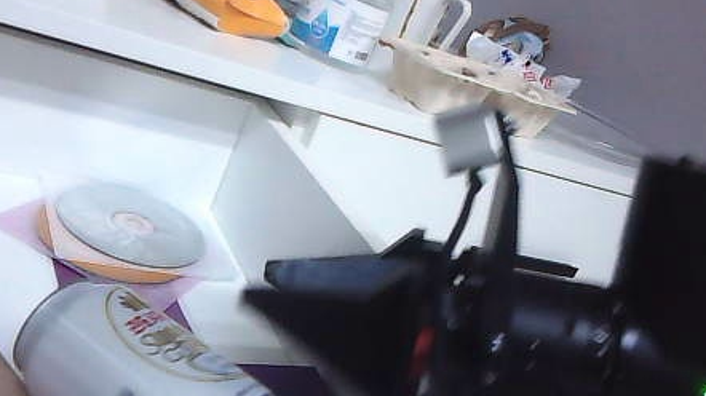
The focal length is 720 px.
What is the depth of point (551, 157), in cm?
71.6
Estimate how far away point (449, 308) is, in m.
0.279
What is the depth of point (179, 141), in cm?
60.3
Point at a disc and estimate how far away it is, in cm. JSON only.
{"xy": [122, 221], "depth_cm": 57.2}
